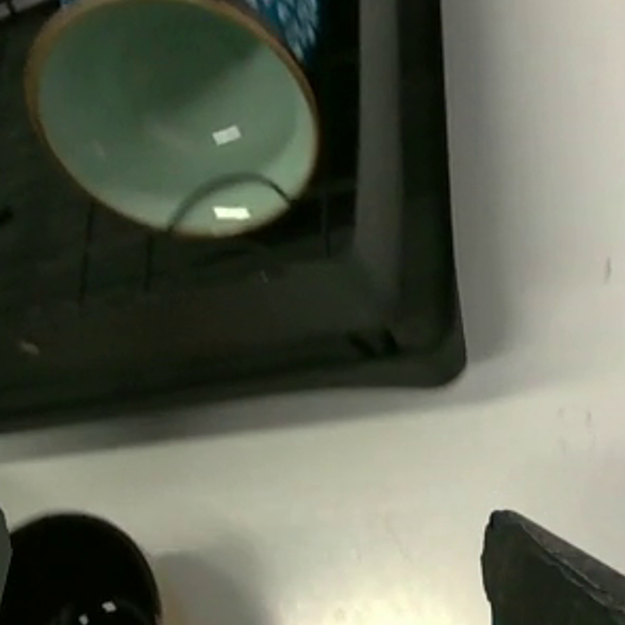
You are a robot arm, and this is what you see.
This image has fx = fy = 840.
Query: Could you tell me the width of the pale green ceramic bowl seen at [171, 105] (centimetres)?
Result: about 11.8 centimetres
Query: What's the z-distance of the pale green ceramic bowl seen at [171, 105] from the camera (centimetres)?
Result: about 36.2 centimetres
